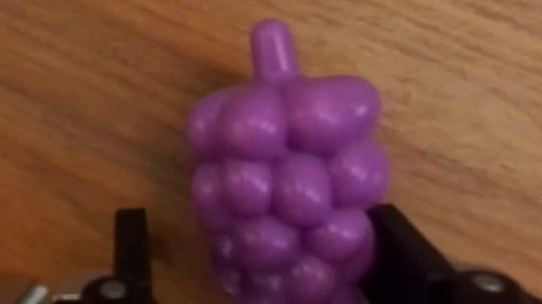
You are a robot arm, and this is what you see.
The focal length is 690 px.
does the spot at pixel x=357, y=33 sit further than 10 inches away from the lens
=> no
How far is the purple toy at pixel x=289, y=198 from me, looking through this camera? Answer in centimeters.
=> It's 14.5 centimeters away.
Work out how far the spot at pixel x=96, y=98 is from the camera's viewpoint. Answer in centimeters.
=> Close to 18.5 centimeters.
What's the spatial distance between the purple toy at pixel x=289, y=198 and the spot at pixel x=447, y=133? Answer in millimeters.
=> 62 millimeters
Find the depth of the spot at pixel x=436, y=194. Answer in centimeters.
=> About 18.8 centimeters.
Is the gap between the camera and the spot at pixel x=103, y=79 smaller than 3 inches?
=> no
